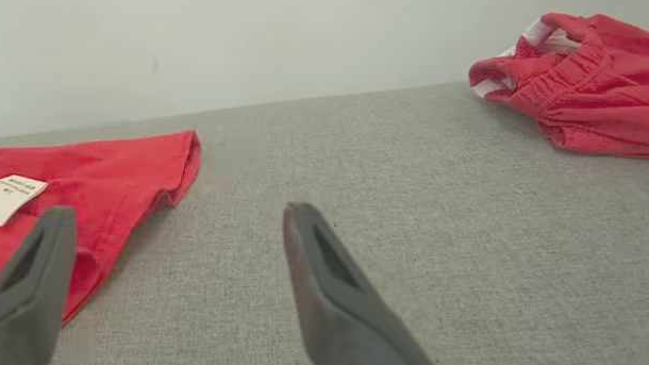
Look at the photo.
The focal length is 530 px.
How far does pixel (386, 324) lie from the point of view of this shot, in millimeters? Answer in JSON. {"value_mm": 82}
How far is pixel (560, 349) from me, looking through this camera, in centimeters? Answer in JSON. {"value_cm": 21.0}
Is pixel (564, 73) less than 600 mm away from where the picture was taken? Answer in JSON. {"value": true}
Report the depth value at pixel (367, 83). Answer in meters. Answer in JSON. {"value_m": 0.612}
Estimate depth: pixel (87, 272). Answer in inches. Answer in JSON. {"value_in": 8.7}
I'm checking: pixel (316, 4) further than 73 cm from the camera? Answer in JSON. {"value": false}
